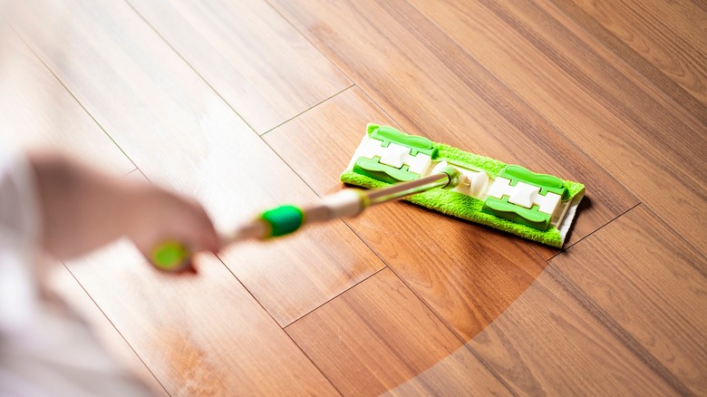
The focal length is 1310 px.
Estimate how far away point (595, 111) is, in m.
2.341
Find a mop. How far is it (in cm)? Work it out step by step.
Pixel: (426, 189)
Edge pixels: (154, 251), (582, 186)
Size in the image = sqrt((582 - 154)**2 + (251 - 186)**2) = 433 px
Actual size ~ 71.9 cm
Distance from the camera = focal length * actual size / size in the image = 1310 * 71.9 / 433 = 217.5 cm
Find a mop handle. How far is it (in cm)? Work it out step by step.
Pixel: (307, 216)
Edge pixels: (152, 259), (457, 172)
Size in the image = sqrt((457 - 152)**2 + (259 - 172)**2) = 317 px
Actual size ~ 42.4 cm
Distance from the camera = focal length * actual size / size in the image = 1310 * 42.4 / 317 = 175.2 cm
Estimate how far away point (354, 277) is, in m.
2.114
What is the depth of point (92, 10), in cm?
249.3
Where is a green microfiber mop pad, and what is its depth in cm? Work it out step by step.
Pixel: (460, 198)
Edge pixels: (357, 150), (571, 218)
Size in the image = sqrt((571 - 357)**2 + (218 - 150)**2) = 225 px
Actual size ~ 37.8 cm
Distance from the camera = focal length * actual size / size in the image = 1310 * 37.8 / 225 = 220.1 cm
